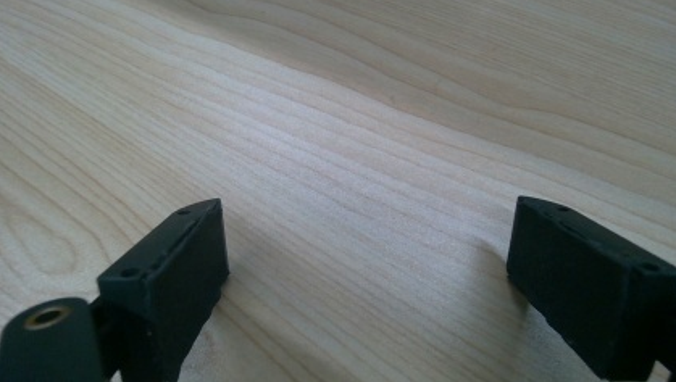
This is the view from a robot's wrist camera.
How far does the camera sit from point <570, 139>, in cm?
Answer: 13.0 centimetres.
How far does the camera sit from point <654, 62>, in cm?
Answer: 14.9 centimetres.
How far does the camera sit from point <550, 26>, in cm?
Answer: 15.9 centimetres.
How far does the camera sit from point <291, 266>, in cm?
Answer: 10.7 centimetres.
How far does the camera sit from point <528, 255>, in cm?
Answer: 8.4 centimetres.
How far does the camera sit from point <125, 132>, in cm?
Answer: 12.9 centimetres.
